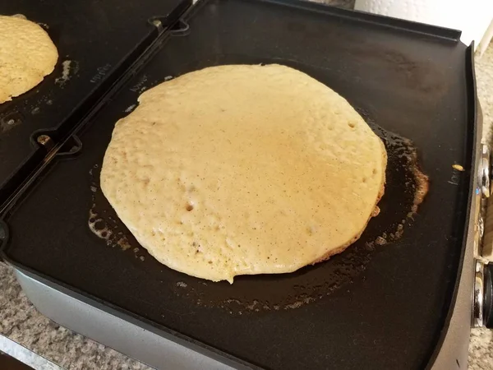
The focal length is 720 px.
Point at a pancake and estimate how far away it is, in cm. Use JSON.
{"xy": [243, 171], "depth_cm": 41.9}
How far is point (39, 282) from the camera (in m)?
0.38
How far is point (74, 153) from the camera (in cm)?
43.5
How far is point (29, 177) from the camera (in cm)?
42.8
